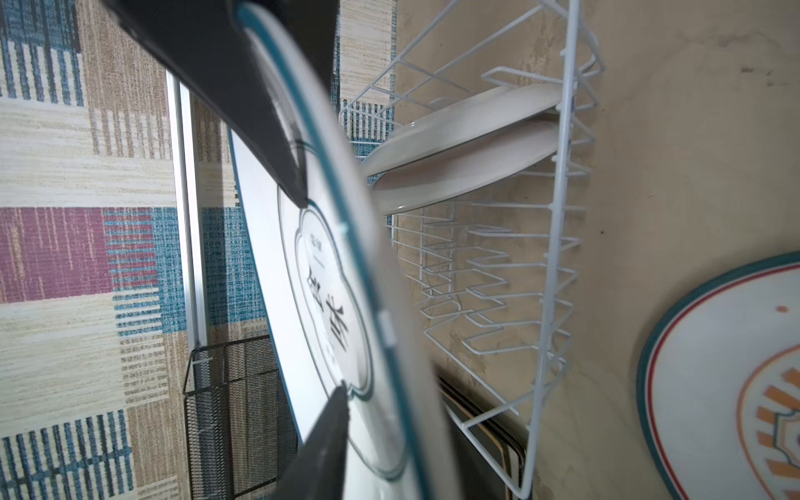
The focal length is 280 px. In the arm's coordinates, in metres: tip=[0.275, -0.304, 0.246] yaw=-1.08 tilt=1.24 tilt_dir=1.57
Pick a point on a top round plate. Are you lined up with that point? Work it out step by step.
Top round plate: pixel (693, 428)
Going straight down, the gripper lands at: (690, 329)
Offset right in the picture ≈ -0.002 m
Offset up in the picture ≈ -0.058 m
Picture right, in the arm's axes = (cos(yaw), sin(yaw)) = (cos(-1.08), sin(-1.08)) = (0.471, -0.882)
Picture up, in the arm's axes = (-sin(yaw), cos(yaw)) = (0.882, 0.471)
Move = offset right × picture right + offset up × picture up = -0.002 × (0.471, -0.882) + (-0.058) × (0.882, 0.471) = (-0.052, -0.026) m
New position = tip + move = (0.275, -0.304) + (-0.052, -0.026) = (0.223, -0.330) m
Length of the move = √((-0.052)² + (-0.026)²) = 0.058 m
Lined up (within 0.02 m)? 0.058 ≥ 0.02, so no
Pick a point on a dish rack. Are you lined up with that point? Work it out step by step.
Dish rack: pixel (465, 264)
Going straight down, the gripper lands at: (690, 329)
Offset right in the picture ≈ -0.236 m
Offset up in the picture ≈ 0.019 m
Picture right, in the arm's axes = (cos(yaw), sin(yaw)) = (cos(-1.08), sin(-1.08)) = (0.471, -0.882)
Picture up, in the arm's axes = (-sin(yaw), cos(yaw)) = (0.882, 0.471)
Move = offset right × picture right + offset up × picture up = -0.236 × (0.471, -0.882) + 0.019 × (0.882, 0.471) = (-0.094, 0.217) m
New position = tip + move = (0.275, -0.304) + (-0.094, 0.217) = (0.181, -0.087) m
Length of the move = √((-0.094)² + 0.217²) = 0.236 m
Lined up (within 0.02 m)? 0.236 ≥ 0.02, so no
